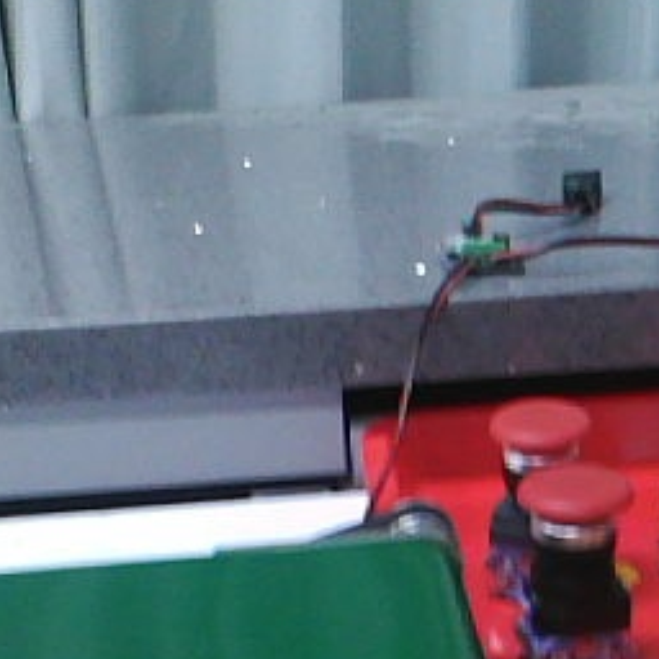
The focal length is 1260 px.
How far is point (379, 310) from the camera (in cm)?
55.6
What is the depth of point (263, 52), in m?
1.14
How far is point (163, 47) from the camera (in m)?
1.14
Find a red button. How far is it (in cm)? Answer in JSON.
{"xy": [577, 492], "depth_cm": 41.5}
